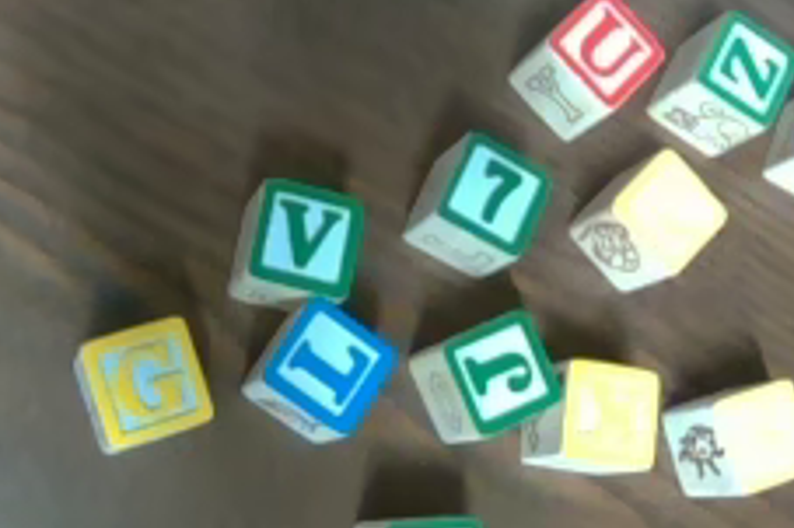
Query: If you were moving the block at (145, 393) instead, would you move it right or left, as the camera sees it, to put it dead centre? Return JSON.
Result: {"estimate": "right"}
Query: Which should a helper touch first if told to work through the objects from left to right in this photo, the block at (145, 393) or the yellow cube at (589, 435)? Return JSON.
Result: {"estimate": "the block"}
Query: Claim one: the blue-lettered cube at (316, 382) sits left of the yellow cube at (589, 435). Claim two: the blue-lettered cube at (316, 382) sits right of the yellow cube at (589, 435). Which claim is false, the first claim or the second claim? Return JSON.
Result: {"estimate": "the second claim"}
